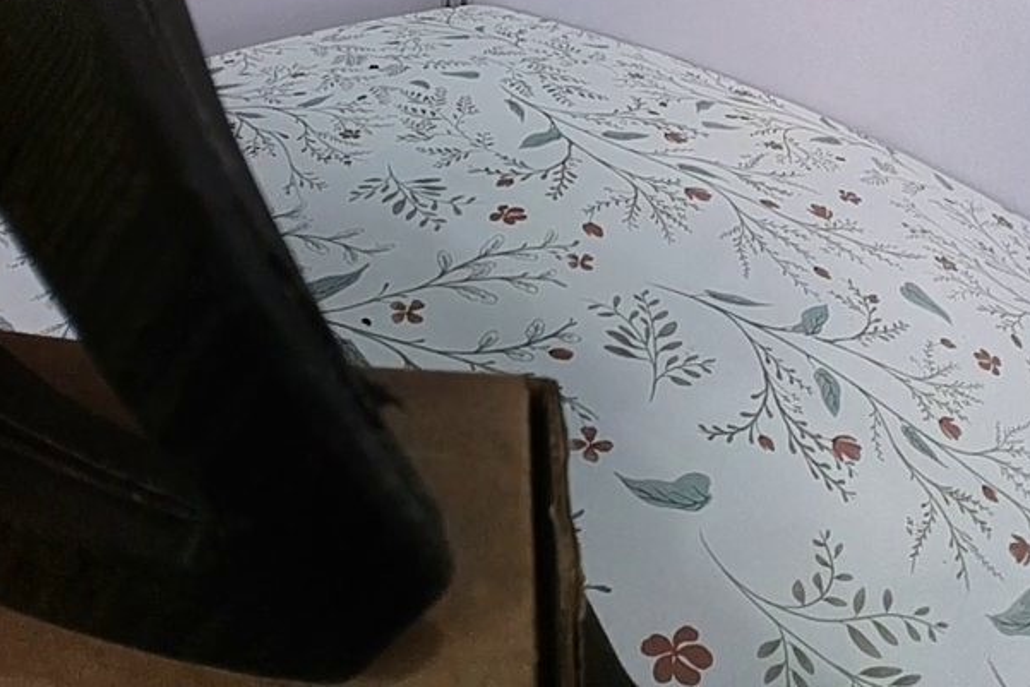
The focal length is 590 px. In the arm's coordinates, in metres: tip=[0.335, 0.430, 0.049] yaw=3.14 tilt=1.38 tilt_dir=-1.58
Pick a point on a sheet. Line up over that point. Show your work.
Sheet: pixel (790, 328)
Going straight down, the gripper lands at: (505, 645)
Gap right in the image ≈ 0.115 m
Gap up in the image ≈ 0.115 m
Image right, in the arm's axes = (cos(yaw), sin(yaw)) = (cos(3.14), sin(3.14)) = (-1.000, 0.002)
Image up, in the arm's axes = (-sin(yaw), cos(yaw)) = (-0.002, -1.000)
Move = gap right × image right + gap up × image up = 0.115 × (-1.000, 0.002) + 0.115 × (-0.002, -1.000) = (-0.115, -0.115) m
Target = tip + move = (0.335, 0.430) + (-0.115, -0.115) = (0.220, 0.315) m
Distance to move = √((-0.115)² + (-0.115)²) = 0.163 m
Already lined up (within 0.02 m)? 0.163 ≥ 0.02, so no
